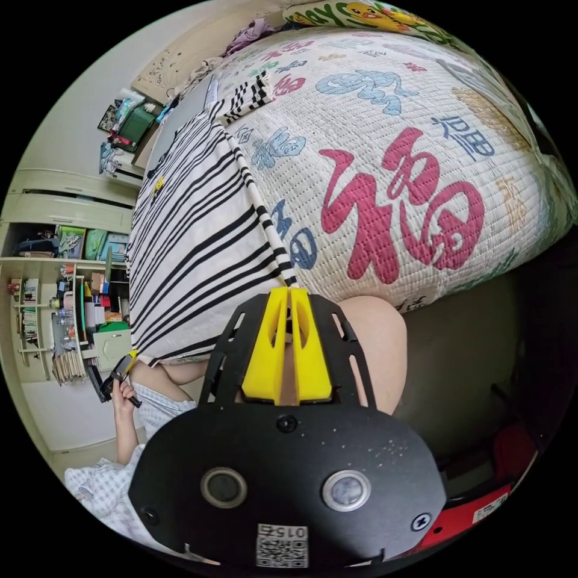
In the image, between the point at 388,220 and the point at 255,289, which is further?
the point at 255,289

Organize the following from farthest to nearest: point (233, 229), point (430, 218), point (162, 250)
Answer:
point (162, 250) > point (233, 229) > point (430, 218)

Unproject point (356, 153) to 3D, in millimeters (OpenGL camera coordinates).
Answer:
(76, 160, -146)

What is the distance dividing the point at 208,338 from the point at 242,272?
0.432ft

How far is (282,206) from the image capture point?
182mm

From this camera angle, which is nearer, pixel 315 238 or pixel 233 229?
pixel 315 238

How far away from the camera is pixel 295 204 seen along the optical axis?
175 mm

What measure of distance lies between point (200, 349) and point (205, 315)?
9.2 cm

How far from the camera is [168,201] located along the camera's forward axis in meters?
0.296

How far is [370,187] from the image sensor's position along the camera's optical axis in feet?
0.471

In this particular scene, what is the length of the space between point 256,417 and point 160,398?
502mm

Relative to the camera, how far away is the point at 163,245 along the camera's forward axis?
292mm

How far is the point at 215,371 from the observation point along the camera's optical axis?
0.065m

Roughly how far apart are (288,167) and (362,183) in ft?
0.308

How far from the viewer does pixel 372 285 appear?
0.564 ft

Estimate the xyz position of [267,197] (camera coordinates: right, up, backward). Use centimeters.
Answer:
(-2.8, 11.9, -19.0)

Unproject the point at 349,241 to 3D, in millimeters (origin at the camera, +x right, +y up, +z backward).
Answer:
(58, 52, -158)

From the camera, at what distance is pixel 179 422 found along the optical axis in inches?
1.63

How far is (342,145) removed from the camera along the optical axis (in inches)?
5.93

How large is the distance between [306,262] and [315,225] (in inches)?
1.58

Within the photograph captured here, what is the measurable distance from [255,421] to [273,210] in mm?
200

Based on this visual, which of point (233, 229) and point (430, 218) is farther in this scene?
point (233, 229)

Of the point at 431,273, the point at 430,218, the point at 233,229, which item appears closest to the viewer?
the point at 430,218
